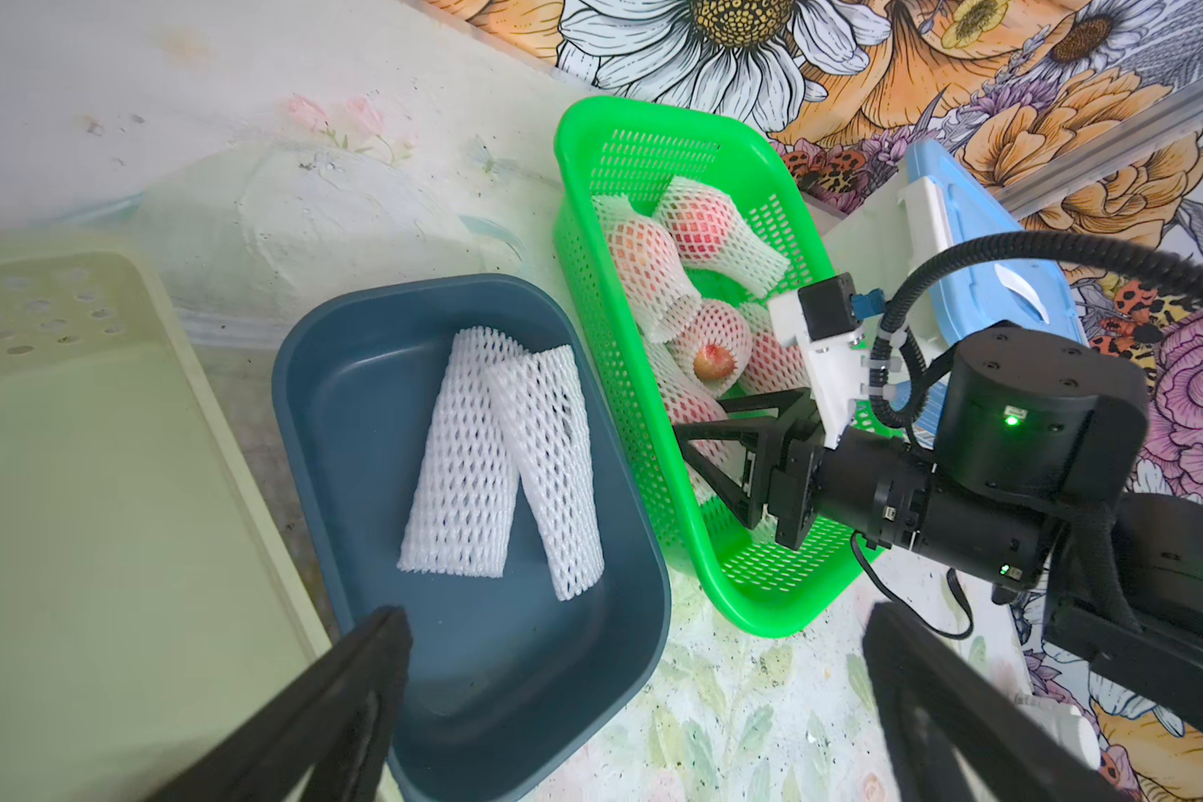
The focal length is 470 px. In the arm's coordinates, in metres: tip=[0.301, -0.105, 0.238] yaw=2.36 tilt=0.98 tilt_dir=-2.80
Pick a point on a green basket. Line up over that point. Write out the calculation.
Green basket: at (627, 143)
Spot straight below the gripper: (431, 591)
Gap right in the picture ≈ 0.093 m
Gap up in the picture ≈ 0.316 m
Picture right, in the arm's axes = (cos(yaw), sin(yaw)) = (cos(2.36), sin(2.36)) = (-0.710, 0.704)
Picture up, in the arm's axes = (-sin(yaw), cos(yaw)) = (-0.704, -0.710)
Move = gap right × picture right + gap up × picture up = 0.093 × (-0.710, 0.704) + 0.316 × (-0.704, -0.710) = (-0.288, -0.159) m
Target = tip + move = (0.301, -0.105) + (-0.288, -0.159) = (0.013, -0.264) m
Length of the move = √((-0.288)² + (-0.159)²) = 0.329 m
Lined up before moving (within 0.02 m)? 0.329 ≥ 0.02, so no
